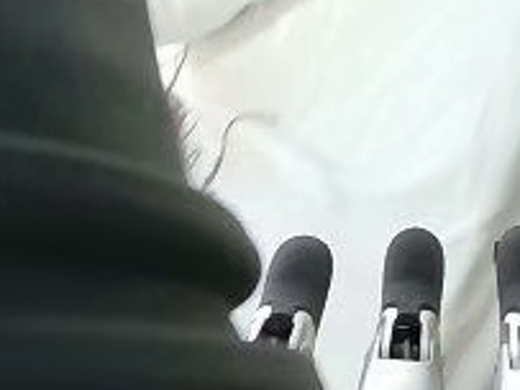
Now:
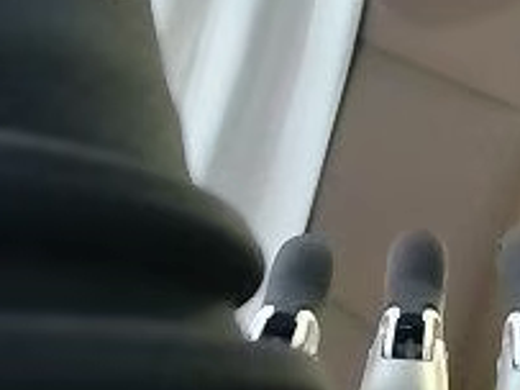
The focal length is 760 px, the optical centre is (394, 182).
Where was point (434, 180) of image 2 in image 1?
out of view
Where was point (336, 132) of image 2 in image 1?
out of view
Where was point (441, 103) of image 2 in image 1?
out of view
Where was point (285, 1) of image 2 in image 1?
out of view
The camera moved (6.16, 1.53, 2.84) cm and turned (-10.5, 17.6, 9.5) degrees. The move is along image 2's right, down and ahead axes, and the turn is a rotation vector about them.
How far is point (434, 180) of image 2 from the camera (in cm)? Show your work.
In image 1: out of view, so can't triangulate
Estimated depth: about 58.3 cm
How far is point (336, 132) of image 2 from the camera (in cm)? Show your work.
In image 1: out of view, so can't triangulate
Estimated depth: about 63.7 cm
